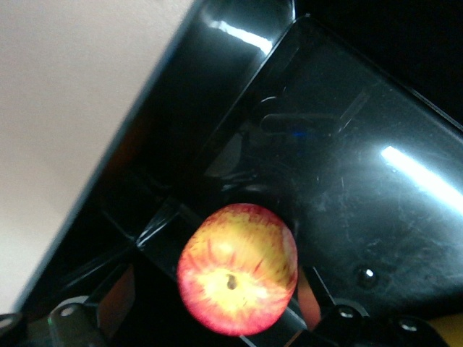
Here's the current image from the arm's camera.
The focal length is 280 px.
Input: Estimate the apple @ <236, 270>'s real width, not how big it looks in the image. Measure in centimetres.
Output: Somewhere near 6.2 cm.
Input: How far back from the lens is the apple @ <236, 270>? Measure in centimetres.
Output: Estimated at 14.1 cm.
